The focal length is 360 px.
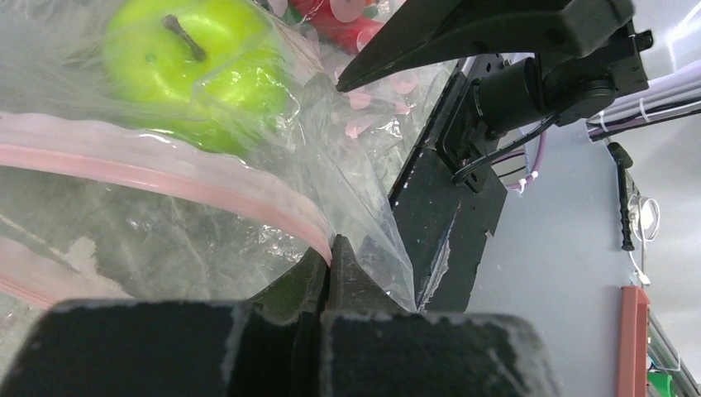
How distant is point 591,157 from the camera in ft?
1.97

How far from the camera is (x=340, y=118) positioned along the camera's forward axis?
0.872 ft

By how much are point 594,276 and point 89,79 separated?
2.021ft

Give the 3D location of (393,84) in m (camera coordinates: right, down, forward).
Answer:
(0.039, -0.101, 0.312)

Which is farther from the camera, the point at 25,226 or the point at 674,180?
the point at 674,180

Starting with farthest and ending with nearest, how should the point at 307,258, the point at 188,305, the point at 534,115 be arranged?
1. the point at 534,115
2. the point at 307,258
3. the point at 188,305

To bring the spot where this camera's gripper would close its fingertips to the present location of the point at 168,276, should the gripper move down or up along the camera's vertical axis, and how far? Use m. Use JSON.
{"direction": "down", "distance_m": 0.021}

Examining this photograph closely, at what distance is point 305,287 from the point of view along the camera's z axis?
88mm

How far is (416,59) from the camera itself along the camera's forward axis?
0.520 ft

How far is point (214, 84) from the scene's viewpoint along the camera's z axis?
0.16m

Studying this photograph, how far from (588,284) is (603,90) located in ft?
1.08

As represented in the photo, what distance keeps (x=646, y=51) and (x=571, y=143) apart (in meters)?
0.32

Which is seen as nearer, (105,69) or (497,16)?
(497,16)

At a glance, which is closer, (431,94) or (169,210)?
(169,210)

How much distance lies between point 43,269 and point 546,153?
53.2cm

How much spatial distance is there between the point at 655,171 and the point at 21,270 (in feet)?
3.54

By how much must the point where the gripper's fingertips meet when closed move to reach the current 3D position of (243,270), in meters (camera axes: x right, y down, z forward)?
(-0.055, 0.023, 0.056)

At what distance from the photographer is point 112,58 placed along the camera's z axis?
161mm

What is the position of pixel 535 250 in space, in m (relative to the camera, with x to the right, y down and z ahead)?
(0.218, 0.058, 0.416)

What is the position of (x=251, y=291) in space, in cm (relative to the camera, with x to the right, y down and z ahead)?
(-5.6, 5.2, 20.5)

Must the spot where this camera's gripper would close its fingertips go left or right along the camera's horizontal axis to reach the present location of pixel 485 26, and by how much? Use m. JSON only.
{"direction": "right", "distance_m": 0.055}

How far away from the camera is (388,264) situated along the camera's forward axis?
0.27 metres

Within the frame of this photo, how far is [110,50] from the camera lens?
16.2cm

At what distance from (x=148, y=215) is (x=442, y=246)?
227 mm

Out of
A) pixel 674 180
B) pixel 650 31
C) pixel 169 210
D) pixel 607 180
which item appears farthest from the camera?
pixel 674 180

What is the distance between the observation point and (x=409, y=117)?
0.32m

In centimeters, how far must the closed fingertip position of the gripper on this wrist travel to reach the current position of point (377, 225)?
12.6
